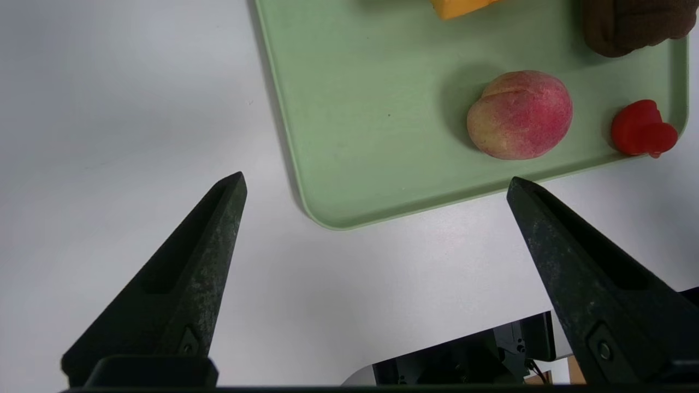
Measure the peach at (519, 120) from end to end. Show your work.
Real span ~ 6.6 cm
Opposite edges: (519, 71), (519, 159)
Span in the image = 159 - 71 = 88 px
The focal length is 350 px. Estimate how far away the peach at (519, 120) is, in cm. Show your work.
Depth = focal length * real span / span in the image = 350 * 6.6 / 88 = 26.2 cm
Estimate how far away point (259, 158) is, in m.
0.293
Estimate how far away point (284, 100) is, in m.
0.287
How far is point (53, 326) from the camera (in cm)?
28.6
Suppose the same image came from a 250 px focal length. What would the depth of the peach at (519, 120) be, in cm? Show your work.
Depth = focal length * real span / span in the image = 250 * 6.6 / 88 = 18.8 cm
